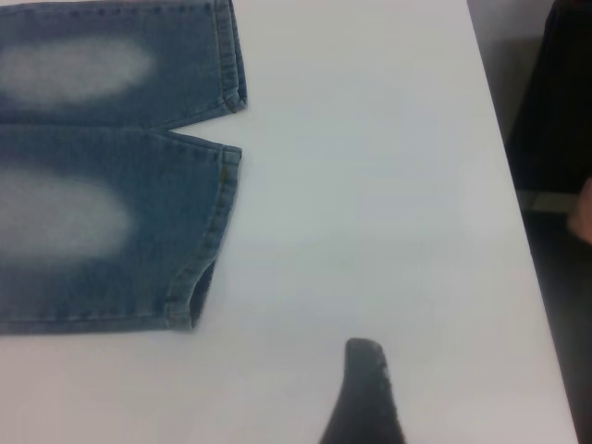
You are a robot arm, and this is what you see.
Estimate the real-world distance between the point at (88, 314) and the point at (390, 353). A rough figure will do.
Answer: 0.24 meters
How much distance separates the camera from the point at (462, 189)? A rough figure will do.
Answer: 0.51 meters
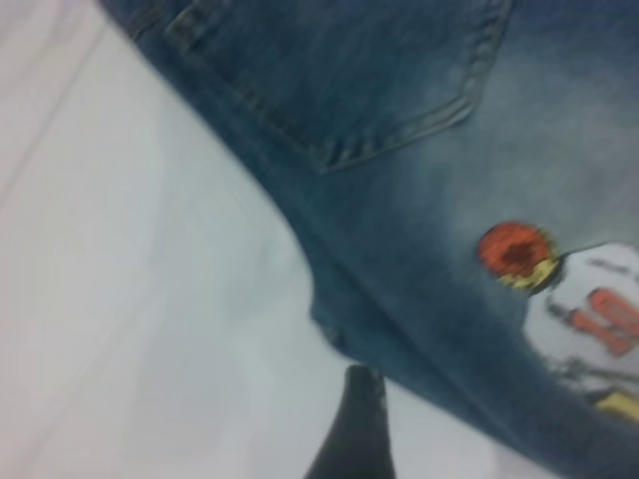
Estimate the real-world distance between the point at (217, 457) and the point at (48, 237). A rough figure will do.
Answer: 0.17 meters
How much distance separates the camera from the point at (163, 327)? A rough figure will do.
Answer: 0.31 meters
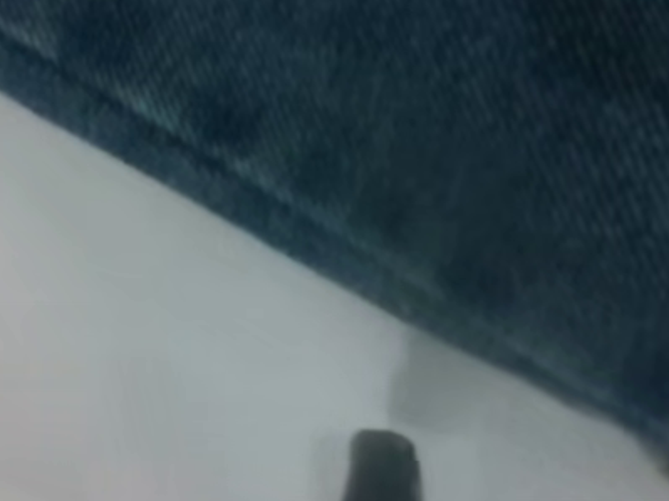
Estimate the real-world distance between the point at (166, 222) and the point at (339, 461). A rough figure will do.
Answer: 0.04 meters
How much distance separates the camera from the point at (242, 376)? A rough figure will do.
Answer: 0.15 meters
